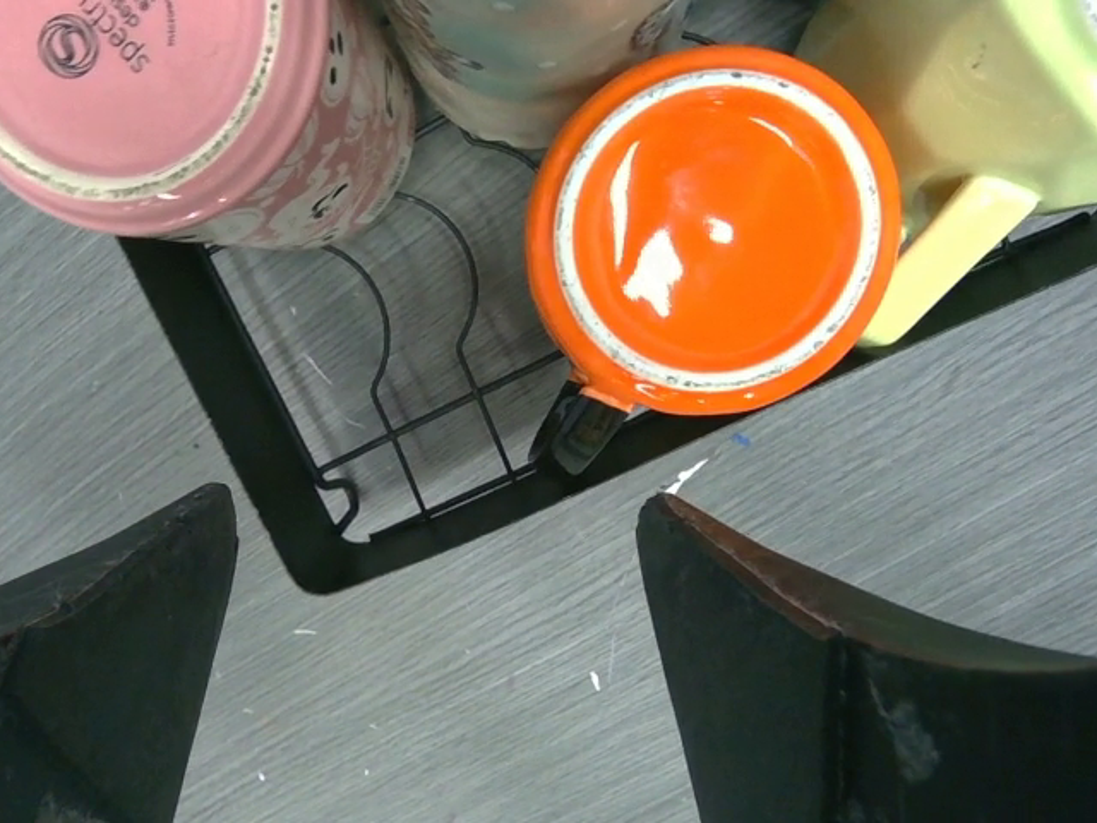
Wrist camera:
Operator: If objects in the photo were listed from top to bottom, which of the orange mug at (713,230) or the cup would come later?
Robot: the orange mug
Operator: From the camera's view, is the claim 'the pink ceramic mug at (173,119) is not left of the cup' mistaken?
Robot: yes
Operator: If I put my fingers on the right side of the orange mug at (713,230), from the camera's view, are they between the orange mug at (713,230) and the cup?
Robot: yes
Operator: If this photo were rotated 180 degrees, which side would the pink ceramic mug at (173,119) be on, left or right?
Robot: right
